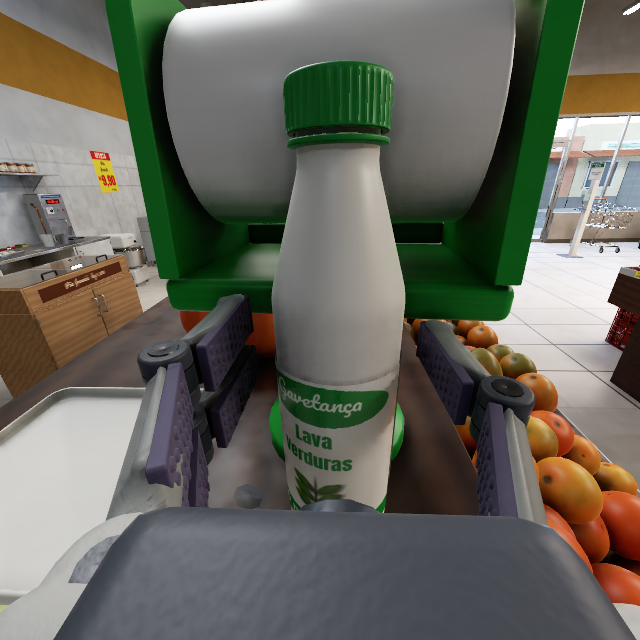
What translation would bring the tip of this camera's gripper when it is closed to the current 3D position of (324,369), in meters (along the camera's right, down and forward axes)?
(-0.005, 0.003, -0.029)

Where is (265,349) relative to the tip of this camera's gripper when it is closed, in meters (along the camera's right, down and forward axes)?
(-0.065, 0.017, 0.186)

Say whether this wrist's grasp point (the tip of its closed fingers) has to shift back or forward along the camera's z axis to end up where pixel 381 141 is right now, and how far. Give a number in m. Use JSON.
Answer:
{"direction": "back", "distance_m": 0.044}

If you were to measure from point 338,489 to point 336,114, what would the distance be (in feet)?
0.442

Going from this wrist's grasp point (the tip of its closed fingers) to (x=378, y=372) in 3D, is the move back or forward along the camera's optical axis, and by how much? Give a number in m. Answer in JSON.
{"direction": "back", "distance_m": 0.024}

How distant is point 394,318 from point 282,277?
0.134 feet

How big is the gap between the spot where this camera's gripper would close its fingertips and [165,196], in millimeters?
111

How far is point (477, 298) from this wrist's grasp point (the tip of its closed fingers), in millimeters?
72

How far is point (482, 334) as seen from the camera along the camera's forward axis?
95.5 centimetres

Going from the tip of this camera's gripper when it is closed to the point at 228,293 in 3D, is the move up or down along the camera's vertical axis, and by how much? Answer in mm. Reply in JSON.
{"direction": "up", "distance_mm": 28}

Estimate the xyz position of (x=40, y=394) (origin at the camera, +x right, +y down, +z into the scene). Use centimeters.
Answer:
(-28.2, 7.5, 30.2)

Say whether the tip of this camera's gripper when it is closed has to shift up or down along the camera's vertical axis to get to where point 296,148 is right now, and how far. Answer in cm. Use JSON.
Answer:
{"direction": "up", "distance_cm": 6.9}

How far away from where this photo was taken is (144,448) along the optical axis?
0.058 metres

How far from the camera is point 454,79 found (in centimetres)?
11.3

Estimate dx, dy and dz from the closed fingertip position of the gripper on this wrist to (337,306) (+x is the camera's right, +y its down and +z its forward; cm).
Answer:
(-0.1, -1.9, -3.8)

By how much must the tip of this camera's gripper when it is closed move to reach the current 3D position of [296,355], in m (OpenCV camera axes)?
(-0.015, -0.002, -0.026)

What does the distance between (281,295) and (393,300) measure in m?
0.038

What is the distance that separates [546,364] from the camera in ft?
8.398

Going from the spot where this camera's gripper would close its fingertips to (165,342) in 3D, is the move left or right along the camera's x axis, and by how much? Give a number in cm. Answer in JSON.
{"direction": "left", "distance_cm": 5.5}

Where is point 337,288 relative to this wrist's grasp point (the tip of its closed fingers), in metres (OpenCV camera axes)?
(-0.001, -0.024, -0.039)
